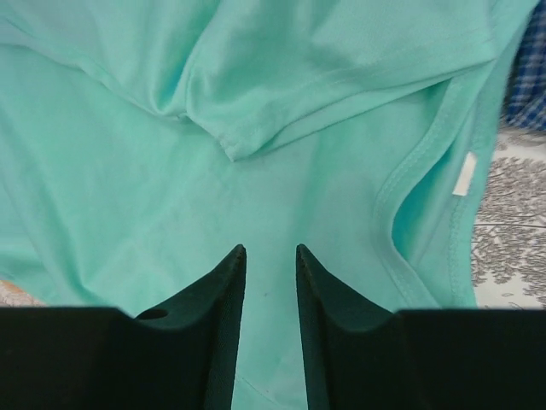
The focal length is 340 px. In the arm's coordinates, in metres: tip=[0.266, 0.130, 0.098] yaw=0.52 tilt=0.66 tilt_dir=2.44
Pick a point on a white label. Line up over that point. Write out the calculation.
White label: at (467, 172)
Going straight down, the gripper lands at: (303, 207)
Gap right in the picture ≈ 0.095 m
Gap up in the picture ≈ 0.027 m
Picture right, in the arm's axes = (cos(yaw), sin(yaw)) = (cos(0.52), sin(0.52)) = (0.868, 0.497)
Picture up, in the arm's axes = (-sin(yaw), cos(yaw)) = (-0.497, 0.868)
Move = gap right × picture right + gap up × picture up = 0.095 × (0.868, 0.497) + 0.027 × (-0.497, 0.868) = (0.069, 0.071) m
New position = tip + move = (0.266, 0.130) + (0.069, 0.071) = (0.335, 0.201) m
Distance to move = √(0.069² + 0.071²) = 0.099 m
Lined up already (within 0.02 m)? 0.099 ≥ 0.02, so no
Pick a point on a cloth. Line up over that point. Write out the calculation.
Cloth: at (266, 125)
Going straight down, the gripper lands at: (303, 207)
Gap right in the picture ≈ -0.024 m
Gap up in the picture ≈ 0.053 m
Picture right, in the arm's axes = (cos(yaw), sin(yaw)) = (cos(0.52), sin(0.52)) = (0.868, 0.497)
Picture up, in the arm's axes = (-sin(yaw), cos(yaw)) = (-0.497, 0.868)
Move = gap right × picture right + gap up × picture up = -0.024 × (0.868, 0.497) + 0.053 × (-0.497, 0.868) = (-0.047, 0.034) m
New position = tip + move = (0.266, 0.130) + (-0.047, 0.034) = (0.219, 0.164) m
Distance to move = √((-0.047)² + 0.034²) = 0.058 m
Lined up already (within 0.02 m)? 0.058 ≥ 0.02, so no
